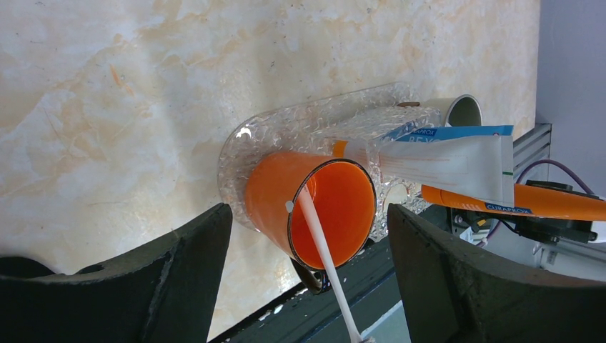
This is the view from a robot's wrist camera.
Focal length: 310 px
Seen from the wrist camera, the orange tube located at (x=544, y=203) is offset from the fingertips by 16 cm to the right.
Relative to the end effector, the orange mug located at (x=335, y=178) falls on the right.
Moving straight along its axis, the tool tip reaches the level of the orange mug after 9 cm.
